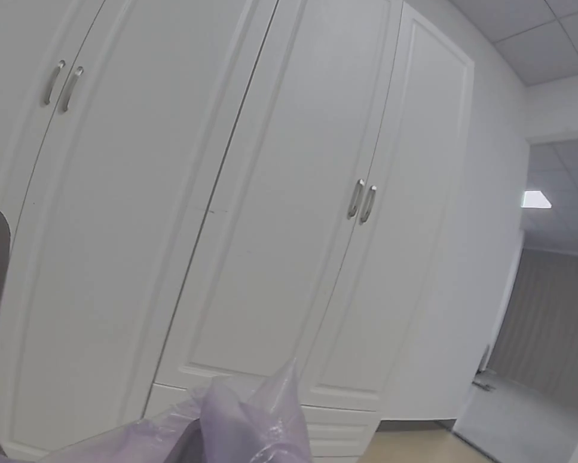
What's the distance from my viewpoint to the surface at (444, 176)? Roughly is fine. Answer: About 41 inches.
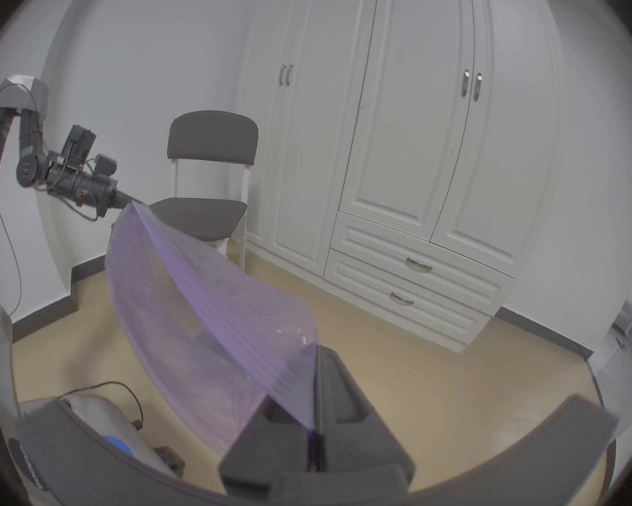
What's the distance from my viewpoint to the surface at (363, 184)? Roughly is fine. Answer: About 29 inches.
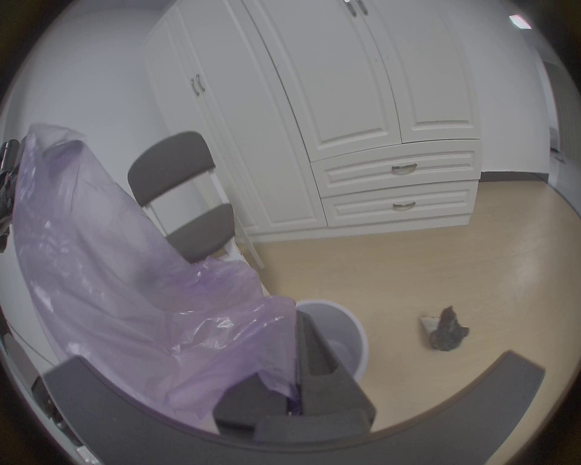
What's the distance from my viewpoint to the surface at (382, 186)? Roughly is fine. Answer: About 25 inches.
